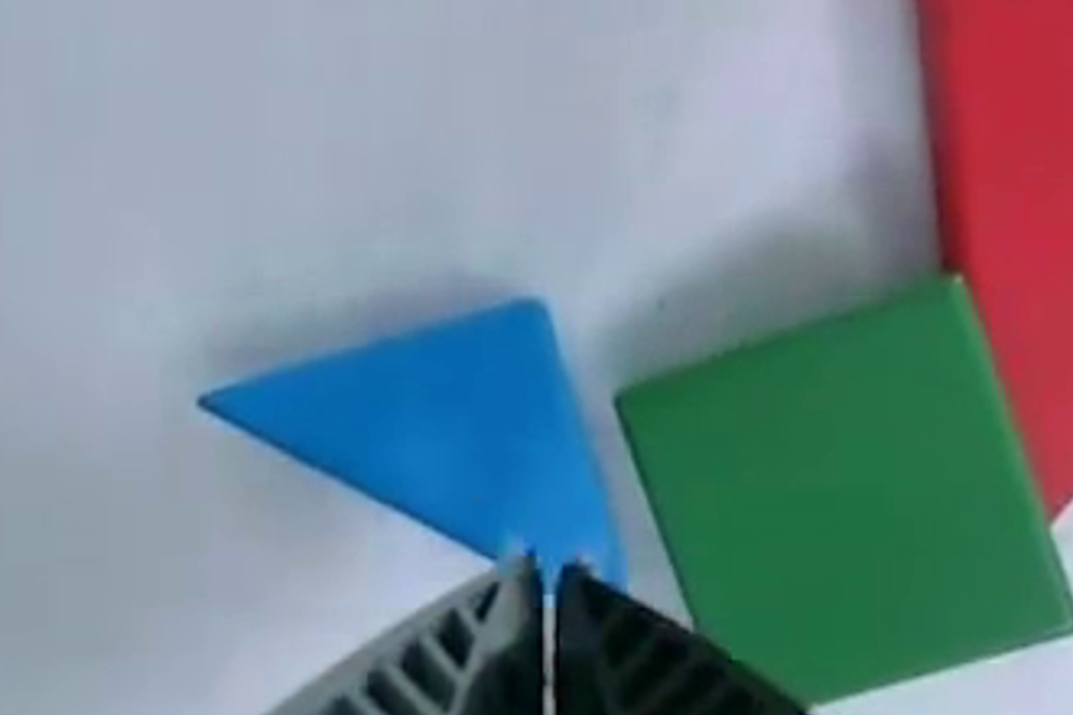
Prompt: gripper aperture needed for the green square?
(a) 1 centimetre
(b) 2 centimetres
(c) 3 centimetres
Response: (c)

Prompt: distance the green square near (850, 489) and the light blue triangle near (440, 430)
(a) 6 centimetres
(b) 4 centimetres
(c) 2 centimetres
Response: (b)

Prompt: How far away from the viewer does the green square sit?
(a) 8 centimetres
(b) 13 centimetres
Response: (b)

